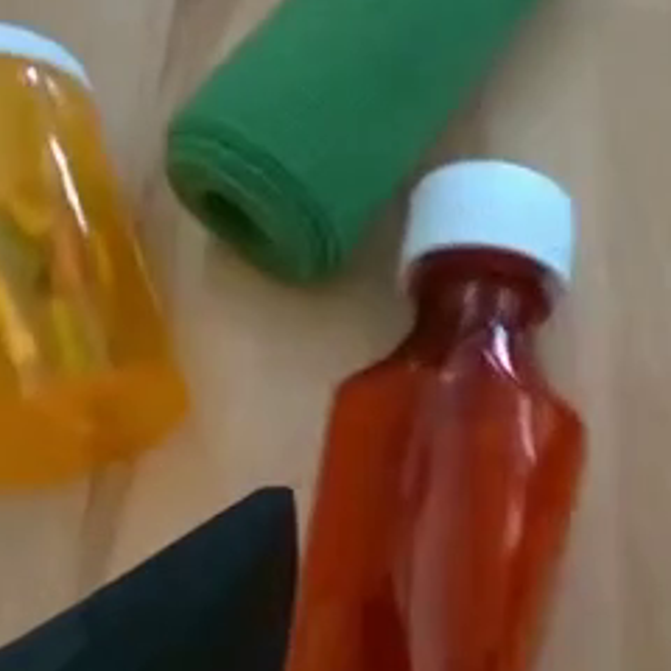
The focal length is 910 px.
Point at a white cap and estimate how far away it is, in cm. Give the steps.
Pixel: (496, 205)
Edge pixels: (408, 215), (570, 224)
Size in the image = √((570 - 408)² + (224 - 215)²) = 162 px
Physical size ≈ 2.7 cm
Distance = focal length · physical size / size in the image = 910 · 2.7 / 162 = 15.2 cm
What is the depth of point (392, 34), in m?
0.151
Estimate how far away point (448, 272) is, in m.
0.148
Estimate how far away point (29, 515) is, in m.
0.147
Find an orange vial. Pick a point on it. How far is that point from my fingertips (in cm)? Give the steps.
Where the fingertips would meet: pixel (527, 510), depth ≈ 11.0 cm
Orange vial: pixel (451, 437), depth ≈ 12.8 cm
Forward = object depth - fingertip depth = 12.8 - 11.0 = 1.8 cm
Right of the fingertips ≈ -0.9 cm
Down from the fingertips ≈ -0.7 cm
Straight-line distance = √(forward² + right² + down²) = √(1.8² + (-0.9)² + (-0.7)²) = 2.1 cm
